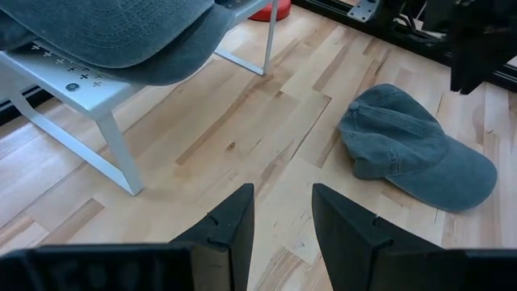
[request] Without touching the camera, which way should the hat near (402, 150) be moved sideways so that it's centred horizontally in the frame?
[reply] Left
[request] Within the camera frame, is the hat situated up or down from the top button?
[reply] Down
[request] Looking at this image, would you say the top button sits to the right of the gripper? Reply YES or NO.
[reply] YES
